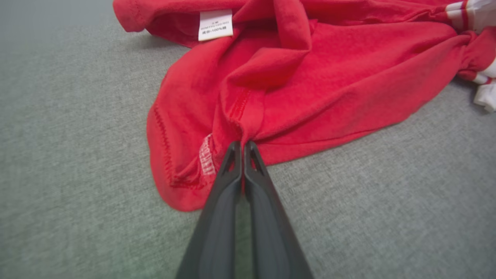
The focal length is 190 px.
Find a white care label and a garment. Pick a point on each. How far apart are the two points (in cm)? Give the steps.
White care label: pixel (216, 19), depth ~ 14.0 cm
Garment: pixel (328, 67), depth ~ 14.0 cm
Gap across the image ~ 9.0 cm
Depth gap = 14.0 - 14.0 = 0.0 cm
Distance = sqrt(gap across the image**2 + depth gap**2) = sqrt(9.0**2 + 0.0**2) = 9.0 cm
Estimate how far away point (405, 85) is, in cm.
12.5
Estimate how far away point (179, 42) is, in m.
0.168
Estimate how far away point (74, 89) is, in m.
0.137
